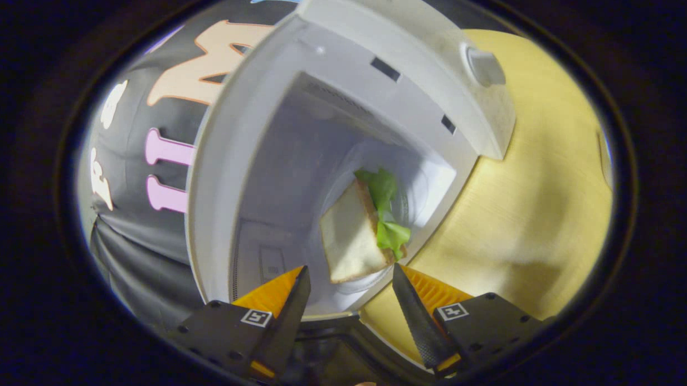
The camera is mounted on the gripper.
Of the microwave @ (346, 101) and the spot at pixel (346, 141), the one in front from the camera's view is the microwave @ (346, 101).
Of the spot at pixel (390, 157) and the spot at pixel (437, 191), the one in front from the camera's view is the spot at pixel (437, 191).
Of the spot at pixel (421, 94) and the spot at pixel (401, 197), the one in front from the camera's view is the spot at pixel (421, 94).
Of the spot at pixel (474, 104) and the spot at pixel (433, 260), the one in front from the camera's view is the spot at pixel (474, 104).
The distance from the spot at pixel (390, 157) to the microwave @ (346, 101) is 0.14 meters.
